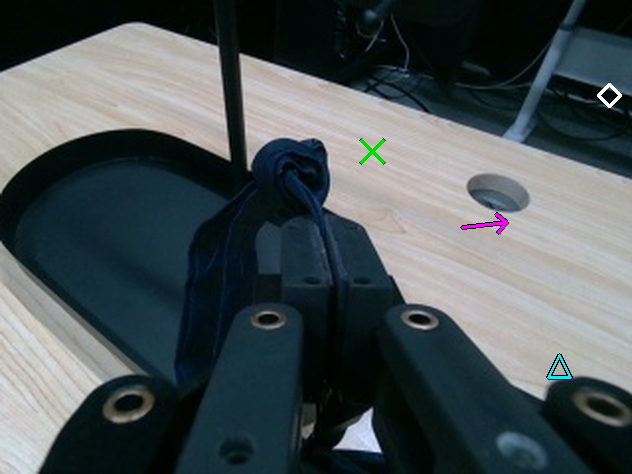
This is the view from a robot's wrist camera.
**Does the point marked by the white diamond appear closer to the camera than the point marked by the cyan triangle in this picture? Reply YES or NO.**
NO

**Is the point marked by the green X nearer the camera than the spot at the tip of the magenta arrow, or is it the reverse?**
spot at the tip of the magenta arrow

